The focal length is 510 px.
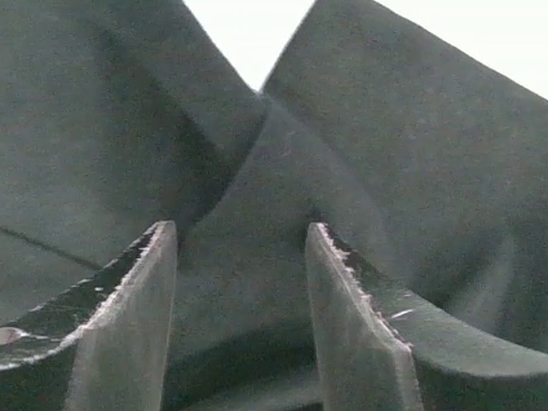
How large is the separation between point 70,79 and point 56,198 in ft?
0.125

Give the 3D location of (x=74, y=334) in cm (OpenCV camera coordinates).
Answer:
(-3.1, 2.0, 7.3)

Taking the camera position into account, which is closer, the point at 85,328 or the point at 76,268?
the point at 85,328

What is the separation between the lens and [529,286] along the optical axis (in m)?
0.184

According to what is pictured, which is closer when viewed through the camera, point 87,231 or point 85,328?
point 85,328

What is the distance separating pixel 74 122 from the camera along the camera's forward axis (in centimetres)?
15.6

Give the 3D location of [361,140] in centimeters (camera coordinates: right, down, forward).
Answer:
(2.8, -2.2, 16.9)

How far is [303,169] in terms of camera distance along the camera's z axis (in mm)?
162

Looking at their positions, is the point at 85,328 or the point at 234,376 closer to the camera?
the point at 85,328

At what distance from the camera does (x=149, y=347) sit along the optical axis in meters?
0.110

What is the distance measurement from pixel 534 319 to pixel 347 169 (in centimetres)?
9.0

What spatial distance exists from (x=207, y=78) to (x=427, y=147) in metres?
0.077

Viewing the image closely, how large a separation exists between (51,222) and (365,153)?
107mm

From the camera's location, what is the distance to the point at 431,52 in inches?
6.58

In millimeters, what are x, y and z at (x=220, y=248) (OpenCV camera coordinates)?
(-18, 14, 167)

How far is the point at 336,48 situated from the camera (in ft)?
0.537

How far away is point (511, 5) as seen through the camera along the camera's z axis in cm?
17.2

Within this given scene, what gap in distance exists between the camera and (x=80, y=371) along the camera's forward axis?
0.069 meters

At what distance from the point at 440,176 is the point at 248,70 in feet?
0.243

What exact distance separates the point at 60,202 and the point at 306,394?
11.3 cm

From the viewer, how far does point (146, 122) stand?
159mm
